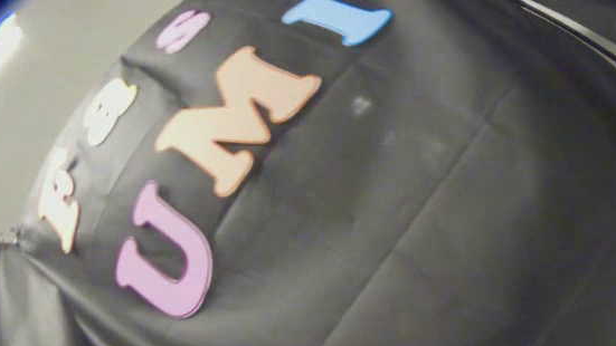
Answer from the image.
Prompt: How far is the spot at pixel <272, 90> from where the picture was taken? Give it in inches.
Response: It's about 32.7 inches away.

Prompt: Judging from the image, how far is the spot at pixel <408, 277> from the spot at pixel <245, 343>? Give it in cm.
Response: It comes to 38.8 centimeters.

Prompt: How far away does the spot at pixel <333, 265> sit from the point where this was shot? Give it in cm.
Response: The camera is 63.9 centimeters from the spot at pixel <333, 265>.

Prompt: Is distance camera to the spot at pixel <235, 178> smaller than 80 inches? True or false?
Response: true

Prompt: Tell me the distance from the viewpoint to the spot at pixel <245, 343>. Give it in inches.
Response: It's 26.6 inches away.

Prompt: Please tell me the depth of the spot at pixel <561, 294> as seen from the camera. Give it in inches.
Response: 17.7 inches, roughly.

